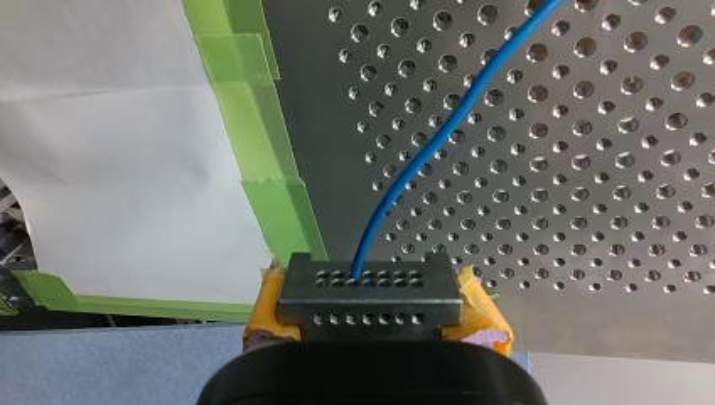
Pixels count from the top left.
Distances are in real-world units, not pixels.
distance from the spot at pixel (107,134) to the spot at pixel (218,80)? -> The real-world distance between the spot at pixel (107,134) and the spot at pixel (218,80) is approximately 113 millimetres.
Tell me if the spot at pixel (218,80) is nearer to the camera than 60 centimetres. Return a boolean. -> True
